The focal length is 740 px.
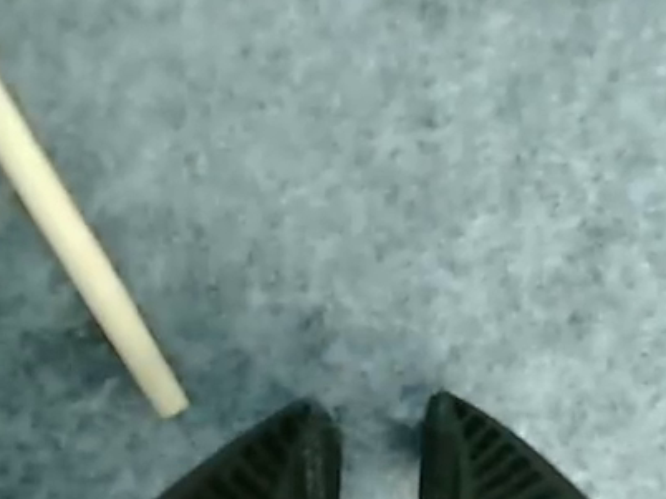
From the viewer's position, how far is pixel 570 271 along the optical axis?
11.5cm

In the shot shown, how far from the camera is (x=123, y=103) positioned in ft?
0.369

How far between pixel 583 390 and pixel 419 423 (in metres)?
0.027

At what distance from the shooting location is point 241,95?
0.113 m

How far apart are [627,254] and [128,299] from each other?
7.6cm

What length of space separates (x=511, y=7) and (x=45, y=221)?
74mm

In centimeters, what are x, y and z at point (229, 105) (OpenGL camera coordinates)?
(-1.5, 2.1, -11.3)

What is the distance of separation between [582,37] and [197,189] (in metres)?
0.062

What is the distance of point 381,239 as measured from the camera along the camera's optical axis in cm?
11.5

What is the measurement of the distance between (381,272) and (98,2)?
5.6 cm

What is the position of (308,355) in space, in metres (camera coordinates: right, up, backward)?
(-0.004, -0.016, -0.116)

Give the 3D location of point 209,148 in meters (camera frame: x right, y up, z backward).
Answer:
(-0.018, 0.015, -0.113)

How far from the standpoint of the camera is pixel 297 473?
0.336 feet

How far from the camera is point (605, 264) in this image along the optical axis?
0.115m

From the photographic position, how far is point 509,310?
0.116m

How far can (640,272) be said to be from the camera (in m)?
0.115

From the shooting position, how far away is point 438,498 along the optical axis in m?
0.109

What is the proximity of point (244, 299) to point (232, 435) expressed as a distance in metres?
0.021
